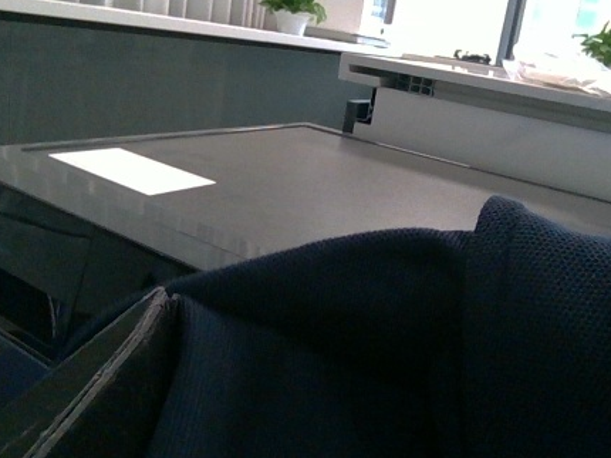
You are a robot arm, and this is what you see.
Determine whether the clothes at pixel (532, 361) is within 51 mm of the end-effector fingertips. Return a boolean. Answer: true
